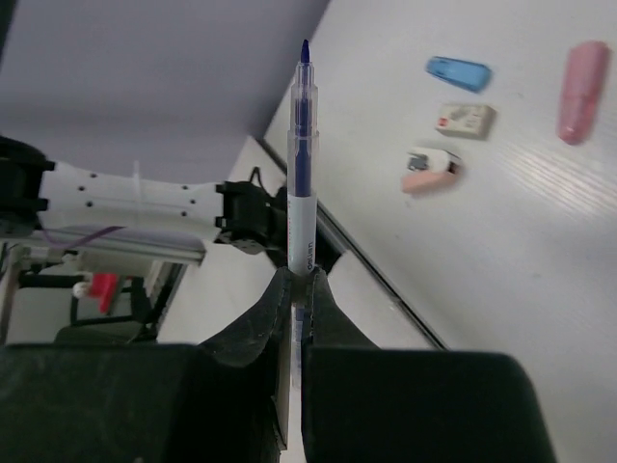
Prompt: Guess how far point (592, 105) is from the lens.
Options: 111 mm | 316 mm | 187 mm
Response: 316 mm

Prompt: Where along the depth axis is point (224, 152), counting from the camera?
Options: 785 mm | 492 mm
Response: 785 mm

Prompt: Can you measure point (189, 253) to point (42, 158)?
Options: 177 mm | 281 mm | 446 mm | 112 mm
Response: 446 mm

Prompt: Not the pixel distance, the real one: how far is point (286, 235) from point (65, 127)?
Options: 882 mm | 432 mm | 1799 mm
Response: 432 mm

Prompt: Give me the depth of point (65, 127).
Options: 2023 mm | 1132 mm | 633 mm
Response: 633 mm

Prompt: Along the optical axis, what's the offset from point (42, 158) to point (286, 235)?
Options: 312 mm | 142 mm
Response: 142 mm

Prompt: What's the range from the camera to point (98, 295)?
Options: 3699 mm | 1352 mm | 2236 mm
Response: 1352 mm

